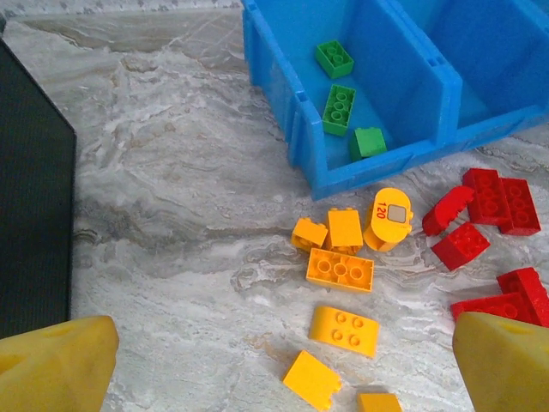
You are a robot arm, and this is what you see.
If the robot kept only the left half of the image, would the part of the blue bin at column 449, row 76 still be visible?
no
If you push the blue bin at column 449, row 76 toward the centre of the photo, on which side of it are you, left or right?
right
